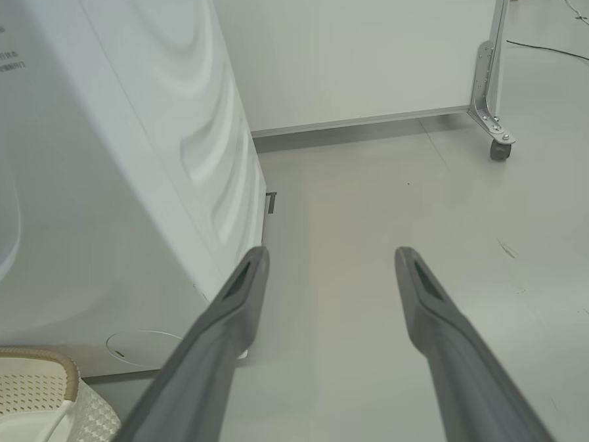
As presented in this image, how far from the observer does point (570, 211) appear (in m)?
0.563

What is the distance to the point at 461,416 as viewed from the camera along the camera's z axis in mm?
57

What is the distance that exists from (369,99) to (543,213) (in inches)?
18.30

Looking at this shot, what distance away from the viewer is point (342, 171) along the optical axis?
2.634 ft

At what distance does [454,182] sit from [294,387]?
546mm

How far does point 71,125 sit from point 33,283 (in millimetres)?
184

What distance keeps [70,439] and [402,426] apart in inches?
13.54

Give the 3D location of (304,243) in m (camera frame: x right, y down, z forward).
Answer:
(0.018, 0.045, 0.625)

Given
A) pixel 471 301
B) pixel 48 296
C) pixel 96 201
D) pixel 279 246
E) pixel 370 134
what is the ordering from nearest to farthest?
1. pixel 96 201
2. pixel 48 296
3. pixel 471 301
4. pixel 279 246
5. pixel 370 134

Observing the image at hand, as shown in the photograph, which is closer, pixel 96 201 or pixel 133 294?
pixel 96 201

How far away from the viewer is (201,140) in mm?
401

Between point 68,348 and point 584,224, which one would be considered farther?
point 584,224

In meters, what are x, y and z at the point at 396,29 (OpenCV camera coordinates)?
(0.222, -0.416, 0.716)

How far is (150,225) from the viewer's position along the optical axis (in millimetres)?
276

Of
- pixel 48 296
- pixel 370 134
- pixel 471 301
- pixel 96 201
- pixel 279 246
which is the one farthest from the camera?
pixel 370 134

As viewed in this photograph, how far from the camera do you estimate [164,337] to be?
0.380 m

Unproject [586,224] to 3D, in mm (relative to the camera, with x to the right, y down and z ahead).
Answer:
(525, 4, 531)

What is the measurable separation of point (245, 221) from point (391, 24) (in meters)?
0.541

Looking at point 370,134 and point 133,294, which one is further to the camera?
point 370,134

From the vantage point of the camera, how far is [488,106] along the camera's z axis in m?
0.798

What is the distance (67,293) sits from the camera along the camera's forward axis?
323 mm

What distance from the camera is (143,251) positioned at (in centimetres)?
29.3

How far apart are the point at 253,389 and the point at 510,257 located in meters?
0.462
